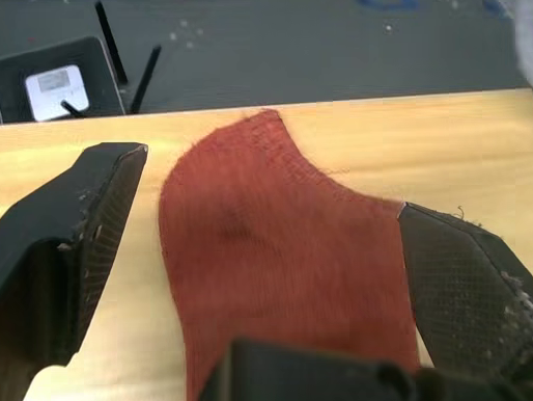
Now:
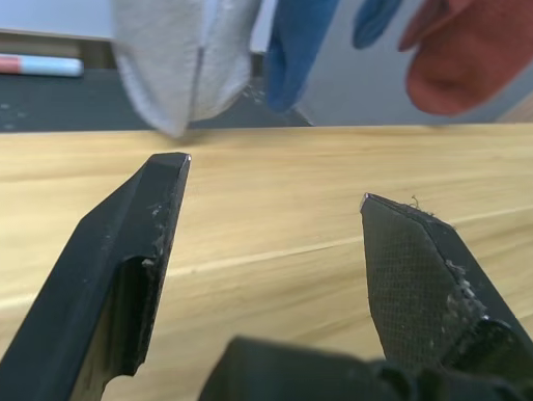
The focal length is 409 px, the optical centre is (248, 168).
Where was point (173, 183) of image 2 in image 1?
on the gripper
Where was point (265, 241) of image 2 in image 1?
out of view
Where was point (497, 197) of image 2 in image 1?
out of view
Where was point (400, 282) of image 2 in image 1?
on the gripper
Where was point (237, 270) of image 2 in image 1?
out of view
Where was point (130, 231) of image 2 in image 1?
on the gripper
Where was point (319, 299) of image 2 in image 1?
out of view
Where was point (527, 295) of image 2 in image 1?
out of view
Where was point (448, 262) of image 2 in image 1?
on the gripper
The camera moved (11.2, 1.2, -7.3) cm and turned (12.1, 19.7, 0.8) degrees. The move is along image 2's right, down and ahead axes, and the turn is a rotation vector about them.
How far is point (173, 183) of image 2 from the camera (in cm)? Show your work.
In image 1: it moves with the camera, so can't triangulate
Depth ≈ 8.1 cm
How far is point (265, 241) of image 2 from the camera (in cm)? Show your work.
In image 1: out of view, so can't triangulate
Depth ≈ 28.0 cm
